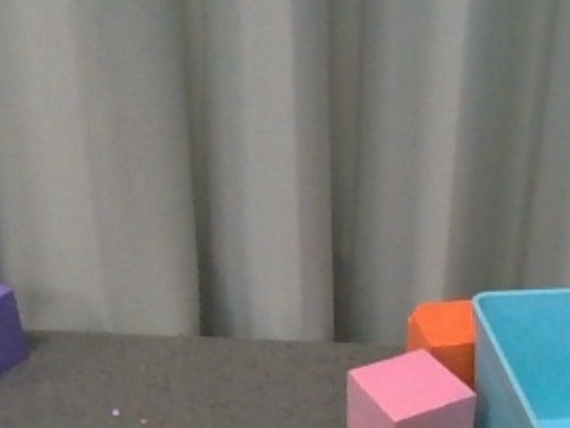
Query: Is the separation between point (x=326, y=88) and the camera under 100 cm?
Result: yes
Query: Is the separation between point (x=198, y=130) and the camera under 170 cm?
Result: yes
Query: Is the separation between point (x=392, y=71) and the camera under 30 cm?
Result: no
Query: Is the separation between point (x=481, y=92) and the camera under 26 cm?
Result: no
